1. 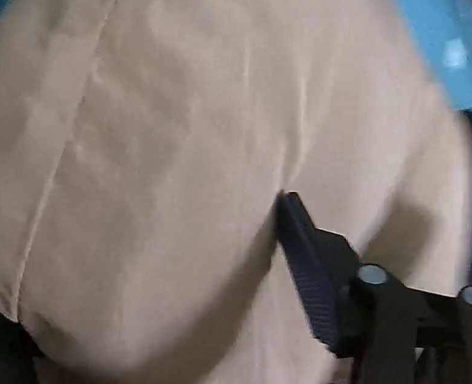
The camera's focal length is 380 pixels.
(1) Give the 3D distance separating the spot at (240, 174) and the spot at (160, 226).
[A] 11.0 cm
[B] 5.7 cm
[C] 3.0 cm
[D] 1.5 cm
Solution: [C]
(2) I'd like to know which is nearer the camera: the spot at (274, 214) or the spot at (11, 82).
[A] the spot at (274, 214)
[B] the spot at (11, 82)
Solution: [B]
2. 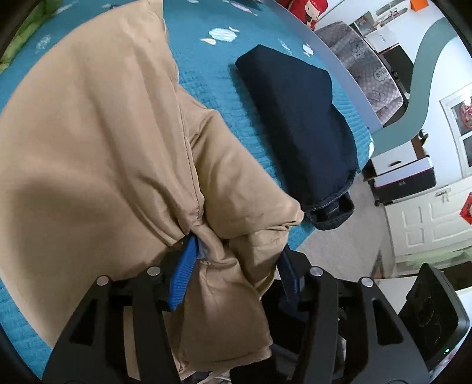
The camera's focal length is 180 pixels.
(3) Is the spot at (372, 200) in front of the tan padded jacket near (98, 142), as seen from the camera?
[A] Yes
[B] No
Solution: [B]
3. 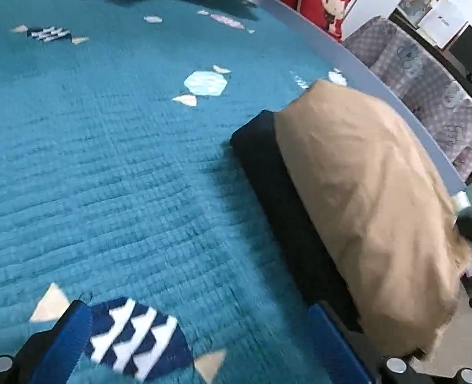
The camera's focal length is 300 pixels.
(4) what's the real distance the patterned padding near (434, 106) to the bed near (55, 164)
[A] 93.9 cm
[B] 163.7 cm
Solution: [A]
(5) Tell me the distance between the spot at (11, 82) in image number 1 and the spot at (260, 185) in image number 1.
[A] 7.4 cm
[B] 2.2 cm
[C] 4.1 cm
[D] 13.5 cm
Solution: [A]
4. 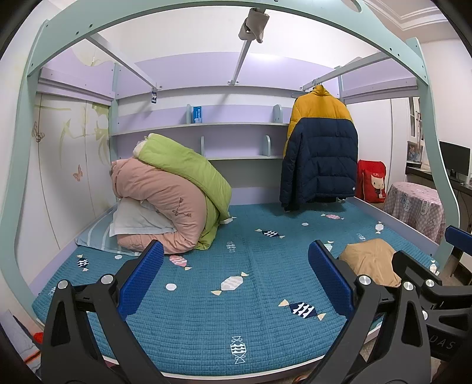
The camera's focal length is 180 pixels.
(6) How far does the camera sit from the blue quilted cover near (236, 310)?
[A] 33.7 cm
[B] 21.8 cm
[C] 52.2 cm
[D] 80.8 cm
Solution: [C]
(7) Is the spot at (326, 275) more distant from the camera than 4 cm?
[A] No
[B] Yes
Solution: [B]
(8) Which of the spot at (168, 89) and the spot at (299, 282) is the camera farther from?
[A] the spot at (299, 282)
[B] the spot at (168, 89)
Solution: [B]
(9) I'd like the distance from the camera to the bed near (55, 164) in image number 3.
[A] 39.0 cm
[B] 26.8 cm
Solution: [B]
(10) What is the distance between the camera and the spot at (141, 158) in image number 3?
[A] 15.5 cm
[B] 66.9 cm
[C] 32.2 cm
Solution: [C]
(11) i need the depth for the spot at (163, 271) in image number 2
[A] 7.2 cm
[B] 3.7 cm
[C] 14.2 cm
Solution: [A]
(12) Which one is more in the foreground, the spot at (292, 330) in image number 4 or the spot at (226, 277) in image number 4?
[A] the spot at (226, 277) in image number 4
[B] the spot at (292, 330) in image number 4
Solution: [B]
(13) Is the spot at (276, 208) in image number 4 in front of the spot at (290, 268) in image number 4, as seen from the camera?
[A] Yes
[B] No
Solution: [B]
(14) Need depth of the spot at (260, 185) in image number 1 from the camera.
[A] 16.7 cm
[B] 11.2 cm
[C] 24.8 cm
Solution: [B]
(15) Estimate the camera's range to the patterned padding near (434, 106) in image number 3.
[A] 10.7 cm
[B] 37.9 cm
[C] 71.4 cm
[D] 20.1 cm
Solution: [C]
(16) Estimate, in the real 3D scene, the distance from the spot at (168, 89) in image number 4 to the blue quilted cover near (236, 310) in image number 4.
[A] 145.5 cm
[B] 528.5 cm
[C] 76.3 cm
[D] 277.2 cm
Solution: [A]
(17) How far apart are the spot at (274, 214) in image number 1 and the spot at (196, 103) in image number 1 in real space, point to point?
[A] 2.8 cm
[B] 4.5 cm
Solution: [B]
